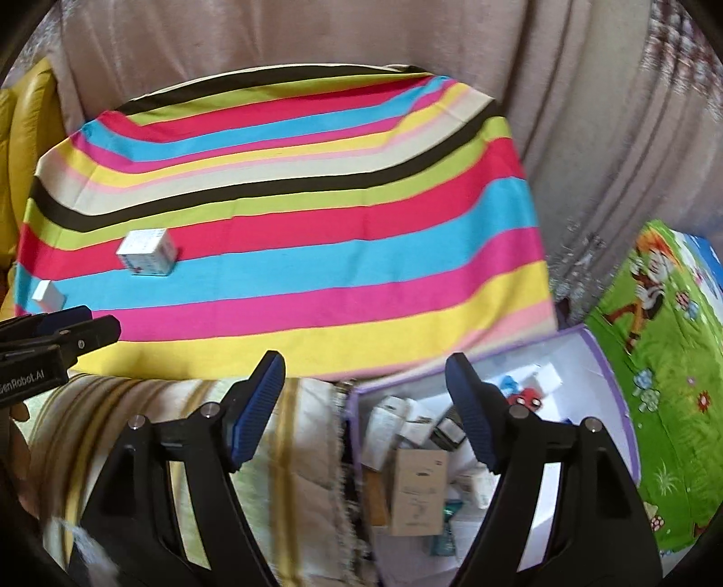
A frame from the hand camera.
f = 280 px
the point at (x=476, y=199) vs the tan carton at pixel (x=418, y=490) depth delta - 3.9 inches
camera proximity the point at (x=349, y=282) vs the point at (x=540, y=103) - the point at (x=349, y=282)
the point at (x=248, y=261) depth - 11.3 inches
